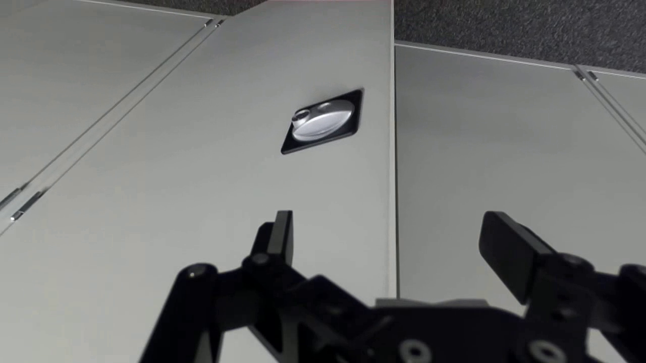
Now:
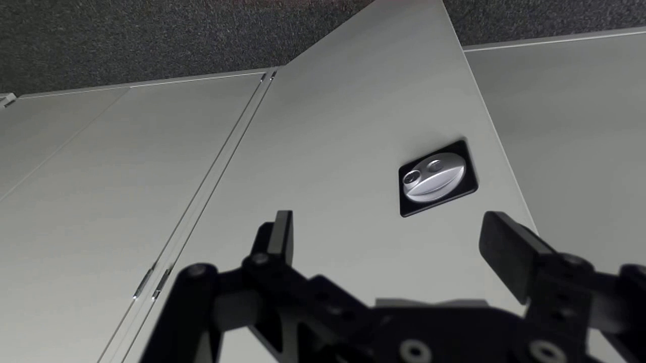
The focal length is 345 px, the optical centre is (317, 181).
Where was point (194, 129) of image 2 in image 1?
[116, 56]
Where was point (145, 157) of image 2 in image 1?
[49, 72]
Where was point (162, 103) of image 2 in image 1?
[86, 22]
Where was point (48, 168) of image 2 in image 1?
out of view
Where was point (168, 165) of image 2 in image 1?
[74, 85]
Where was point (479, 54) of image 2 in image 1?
[425, 53]
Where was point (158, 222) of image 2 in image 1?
[43, 141]
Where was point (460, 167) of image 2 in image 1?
[347, 112]
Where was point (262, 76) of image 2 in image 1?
[208, 21]
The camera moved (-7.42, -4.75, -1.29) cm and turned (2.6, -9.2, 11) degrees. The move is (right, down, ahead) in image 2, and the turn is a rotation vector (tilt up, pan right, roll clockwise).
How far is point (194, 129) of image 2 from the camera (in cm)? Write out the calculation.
In image 1: (116, 56)
Lens distortion: small
With the camera's turn undone = (116, 56) rotated by (-2.6, 9.2, -11) degrees = (170, 114)
Parallax in x = 170 - 194 = -24 px
Pixels from centre = 170 - 317 = -147 px
Depth = (focal length × move right - pixels from centre × move ahead) / parallax = (345 × (-7.42) - (-147) × (-1.29)) / (-24) = (-2559.9 - 189.63) / (-24) = -2749.53 / (-24) = 114.6 cm
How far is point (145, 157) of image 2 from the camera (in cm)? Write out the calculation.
In image 1: (49, 72)
Lens distortion: small
With the camera's turn undone = (49, 72) rotated by (-2.6, 9.2, -11) degrees = (118, 141)
Parallax in x = 118 - 145 = -27 px
Pixels from centre = 118 - 317 = -199 px
Depth = (focal length × move right - pixels from centre × move ahead) / parallax = (345 × (-7.42) - (-199) × (-1.29)) / (-27) = (-2559.9 - 256.71) / (-27) = -2816.61 / (-27) = 104.3 cm
